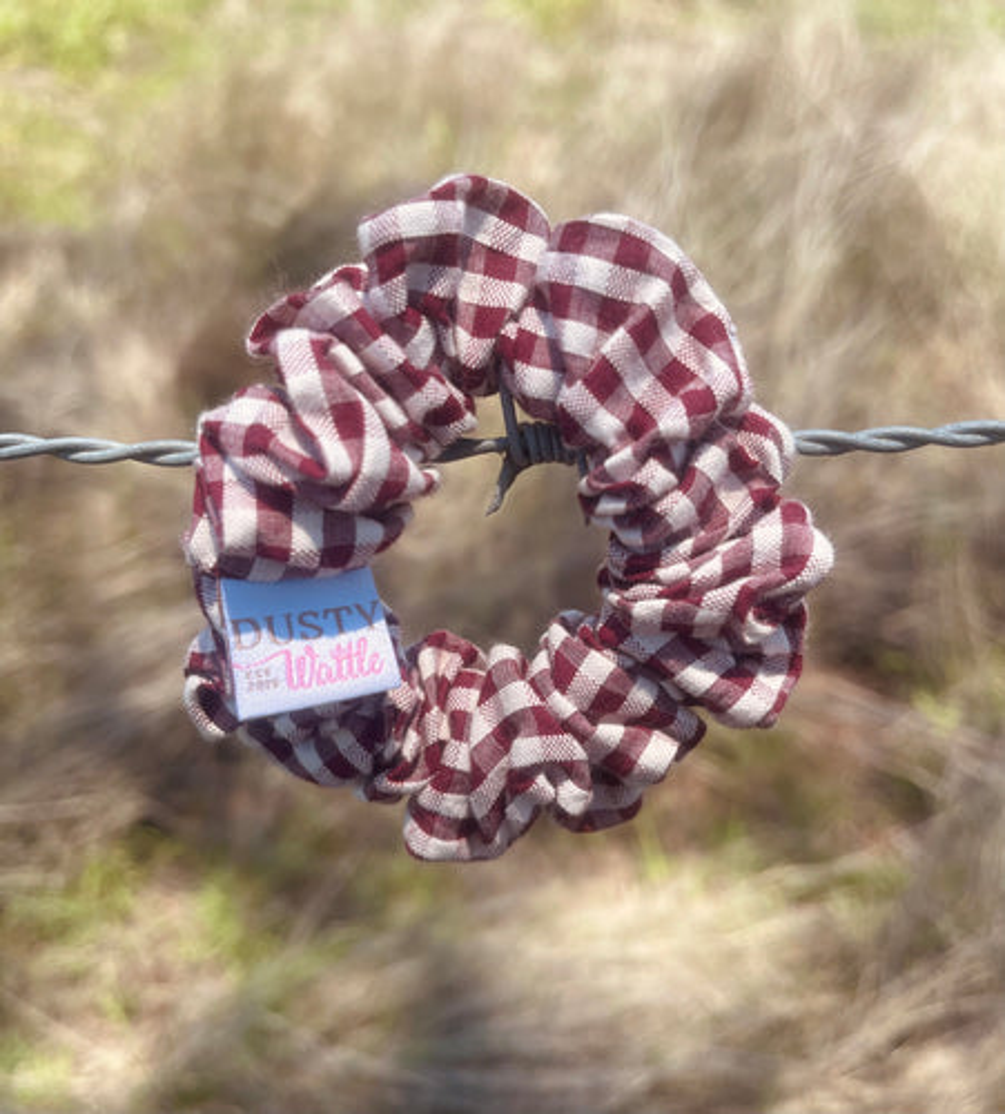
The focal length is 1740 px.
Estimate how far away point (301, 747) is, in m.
0.31
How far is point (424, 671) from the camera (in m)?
0.32
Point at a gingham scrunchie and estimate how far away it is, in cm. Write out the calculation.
Location: (640, 484)
Opposite edges: (433, 190), (600, 825)
Span in the image = sqrt((600 - 433)**2 + (825 - 190)**2) = 657 px
True span ~ 11.0 cm
Depth = focal length * true span / span in the image = 1740 * 11.0 / 657 = 29.1 cm
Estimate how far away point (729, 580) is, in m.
0.29
